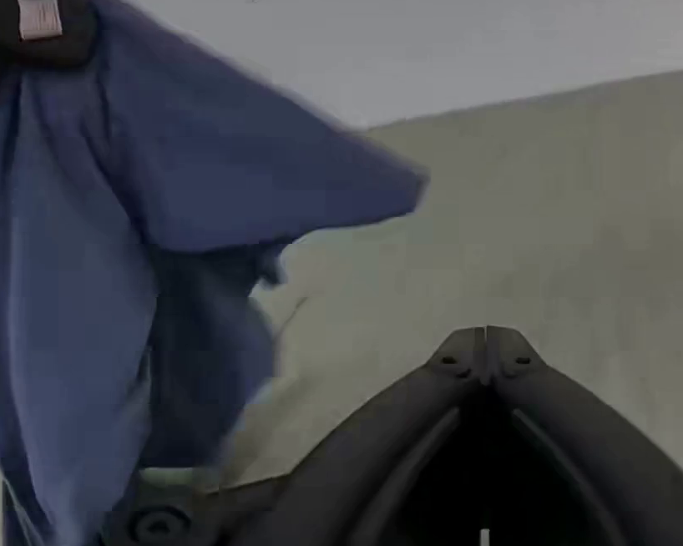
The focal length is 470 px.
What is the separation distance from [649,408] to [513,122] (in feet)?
2.307

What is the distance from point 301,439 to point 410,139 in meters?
0.714

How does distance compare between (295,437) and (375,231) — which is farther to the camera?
(375,231)

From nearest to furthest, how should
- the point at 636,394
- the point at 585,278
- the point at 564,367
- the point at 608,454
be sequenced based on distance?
the point at 608,454 < the point at 636,394 < the point at 564,367 < the point at 585,278

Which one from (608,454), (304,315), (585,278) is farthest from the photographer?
(304,315)

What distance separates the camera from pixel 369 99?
3.626ft

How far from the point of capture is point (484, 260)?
54.7 centimetres

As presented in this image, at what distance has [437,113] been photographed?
1.067 m

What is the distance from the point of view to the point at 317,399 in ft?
1.541

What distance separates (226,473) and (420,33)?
94.1 centimetres

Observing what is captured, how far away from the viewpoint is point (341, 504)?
0.067 m

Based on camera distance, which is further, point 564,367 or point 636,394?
point 564,367

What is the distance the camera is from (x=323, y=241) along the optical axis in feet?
2.400

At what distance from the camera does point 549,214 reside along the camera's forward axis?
565 millimetres

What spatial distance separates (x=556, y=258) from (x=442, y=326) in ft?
0.493

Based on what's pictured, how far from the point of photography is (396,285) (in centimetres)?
57.4

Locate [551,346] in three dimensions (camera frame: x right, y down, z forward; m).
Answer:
(0.182, 0.074, 0.401)

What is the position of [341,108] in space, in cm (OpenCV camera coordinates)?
(-1.1, -40.5, 114.7)

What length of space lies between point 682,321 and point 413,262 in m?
0.331

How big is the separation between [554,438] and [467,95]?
3.508ft

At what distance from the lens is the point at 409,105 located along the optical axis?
107.9 centimetres

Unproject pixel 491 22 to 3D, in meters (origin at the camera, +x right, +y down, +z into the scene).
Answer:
(0.312, -0.543, 0.891)

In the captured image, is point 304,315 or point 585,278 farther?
point 304,315
